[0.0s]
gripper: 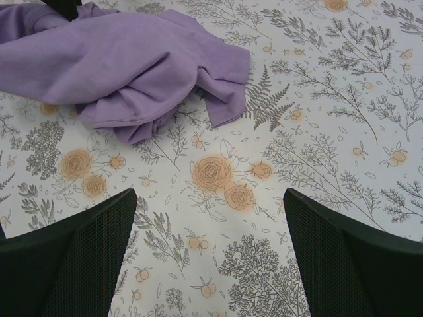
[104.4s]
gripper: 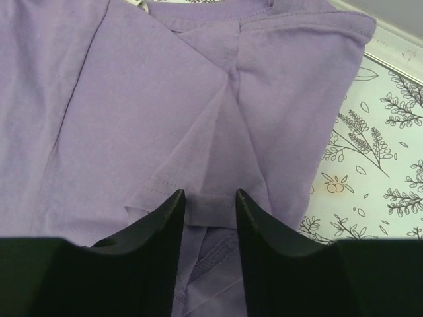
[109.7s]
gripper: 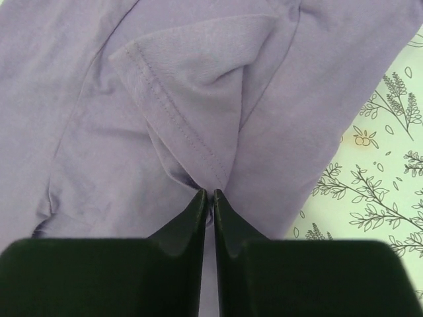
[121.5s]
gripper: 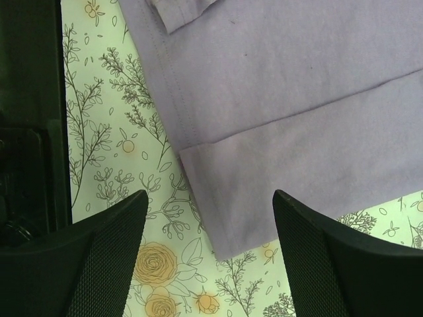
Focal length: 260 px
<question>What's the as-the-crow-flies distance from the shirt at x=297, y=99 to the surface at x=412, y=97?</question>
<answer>~81 millimetres.</answer>
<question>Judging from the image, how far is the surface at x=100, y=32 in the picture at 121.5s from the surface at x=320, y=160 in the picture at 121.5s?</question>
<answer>~180 millimetres.</answer>
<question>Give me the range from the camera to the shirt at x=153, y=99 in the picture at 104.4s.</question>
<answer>~165 millimetres.</answer>
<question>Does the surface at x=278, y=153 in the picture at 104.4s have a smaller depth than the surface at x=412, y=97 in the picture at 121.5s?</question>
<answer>Yes.</answer>
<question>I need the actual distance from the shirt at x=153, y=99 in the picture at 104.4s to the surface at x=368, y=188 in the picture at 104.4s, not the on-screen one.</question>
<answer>~138 millimetres.</answer>
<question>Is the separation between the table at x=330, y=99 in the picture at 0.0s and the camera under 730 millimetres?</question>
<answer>Yes.</answer>
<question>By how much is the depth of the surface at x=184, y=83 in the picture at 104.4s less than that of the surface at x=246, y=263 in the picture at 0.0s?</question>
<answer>95 millimetres.</answer>
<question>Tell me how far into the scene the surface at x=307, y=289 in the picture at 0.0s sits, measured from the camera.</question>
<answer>~113 millimetres.</answer>
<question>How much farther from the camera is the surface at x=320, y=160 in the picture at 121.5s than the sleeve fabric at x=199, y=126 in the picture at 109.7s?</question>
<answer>46 millimetres.</answer>
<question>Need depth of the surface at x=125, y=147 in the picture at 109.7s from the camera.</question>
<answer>~168 millimetres.</answer>
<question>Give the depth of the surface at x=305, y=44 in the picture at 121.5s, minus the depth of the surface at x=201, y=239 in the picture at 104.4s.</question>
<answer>29 millimetres.</answer>
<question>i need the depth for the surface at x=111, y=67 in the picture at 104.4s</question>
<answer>~171 millimetres.</answer>
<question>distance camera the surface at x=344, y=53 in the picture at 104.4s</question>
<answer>~139 millimetres.</answer>
